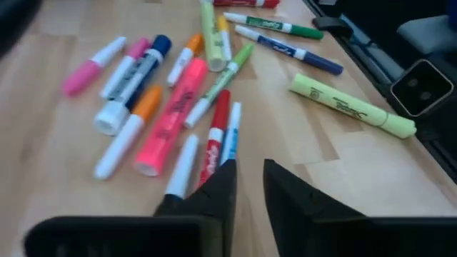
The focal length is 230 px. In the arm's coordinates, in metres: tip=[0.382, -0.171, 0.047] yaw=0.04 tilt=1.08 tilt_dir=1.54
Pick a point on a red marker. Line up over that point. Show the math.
Red marker: pixel (221, 113)
Where the gripper would land: (235, 215)
Gap right in the image ≈ -0.013 m
Gap up in the image ≈ 0.077 m
Image right, in the arm's axes = (cos(yaw), sin(yaw)) = (cos(0.04), sin(0.04)) = (0.999, 0.040)
Image up, in the arm's axes = (-sin(yaw), cos(yaw)) = (-0.040, 0.999)
Move = gap right × image right + gap up × image up = -0.013 × (0.999, 0.040) + 0.077 × (-0.040, 0.999) = (-0.016, 0.076) m
Goal = tip + move = (0.382, -0.171) + (-0.016, 0.076) = (0.366, -0.095) m
Distance to move = √((-0.016)² + 0.076²) = 0.078 m
Lined up to begin with (within 0.02 m)? 0.078 ≥ 0.02, so no
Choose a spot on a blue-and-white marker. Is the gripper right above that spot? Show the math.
Blue-and-white marker: pixel (297, 53)
Where the gripper would land: (235, 215)
Gap right in the image ≈ 0.072 m
Gap up in the image ≈ 0.184 m
Image right, in the arm's axes = (cos(yaw), sin(yaw)) = (cos(0.04), sin(0.04)) = (0.999, 0.040)
Image up, in the arm's axes = (-sin(yaw), cos(yaw)) = (-0.040, 0.999)
Move = gap right × image right + gap up × image up = 0.072 × (0.999, 0.040) + 0.184 × (-0.040, 0.999) = (0.065, 0.187) m
Goal = tip + move = (0.382, -0.171) + (0.065, 0.187) = (0.447, 0.016) m
Distance to move = √(0.065² + 0.187²) = 0.198 m
Lined up (within 0.02 m)? 0.198 ≥ 0.02, so no
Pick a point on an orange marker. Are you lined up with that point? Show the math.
Orange marker: pixel (146, 106)
Where the gripper would land: (235, 215)
Gap right in the image ≈ -0.071 m
Gap up in the image ≈ 0.074 m
Image right, in the arm's axes = (cos(yaw), sin(yaw)) = (cos(0.04), sin(0.04)) = (0.999, 0.040)
Image up, in the arm's axes = (-sin(yaw), cos(yaw)) = (-0.040, 0.999)
Move = gap right × image right + gap up × image up = -0.071 × (0.999, 0.040) + 0.074 × (-0.040, 0.999) = (-0.074, 0.071) m
Goal = tip + move = (0.382, -0.171) + (-0.074, 0.071) = (0.308, -0.100) m
Distance to move = √((-0.074)² + 0.071²) = 0.103 m
Lined up (within 0.02 m)? 0.103 ≥ 0.02, so no
